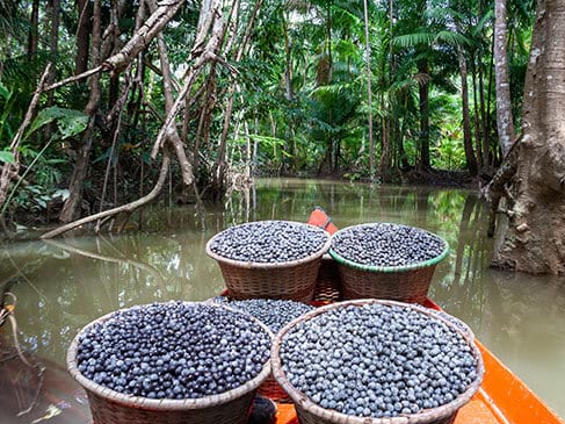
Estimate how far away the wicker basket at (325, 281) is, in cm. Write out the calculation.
Edges: (326, 255), (317, 301)
True size ≈ 32.0 cm
Apparent size = √((326 - 317)² + (301 - 255)²) = 47 px
Focal length ≈ 440 px
Distance from the camera = focal length × true size / apparent size = 440 × 32.0 / 47 = 299.6 cm
